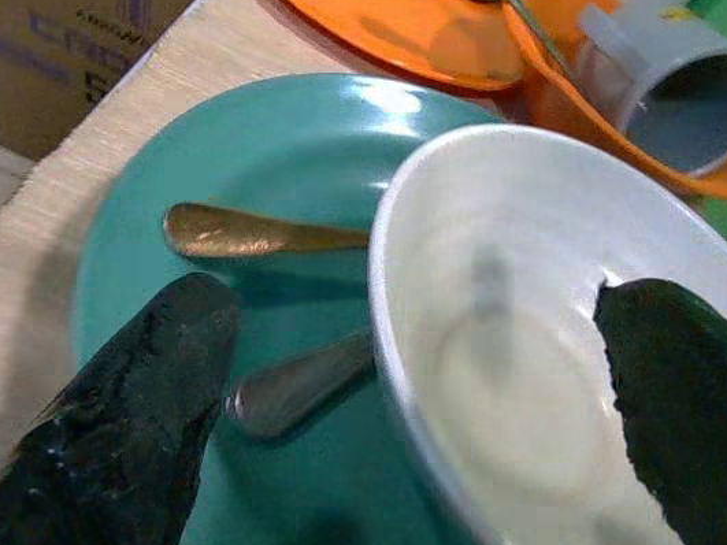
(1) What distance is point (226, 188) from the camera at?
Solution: 17.9 centimeters
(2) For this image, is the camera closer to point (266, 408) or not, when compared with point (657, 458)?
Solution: no
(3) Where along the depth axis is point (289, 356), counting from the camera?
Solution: 16.1 centimeters
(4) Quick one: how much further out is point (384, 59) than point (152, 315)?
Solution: 18.8 centimeters
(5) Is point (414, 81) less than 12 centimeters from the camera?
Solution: no
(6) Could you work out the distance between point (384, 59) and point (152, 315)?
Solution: 22.1 centimeters
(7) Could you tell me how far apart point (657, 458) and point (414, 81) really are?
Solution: 22.8 centimeters
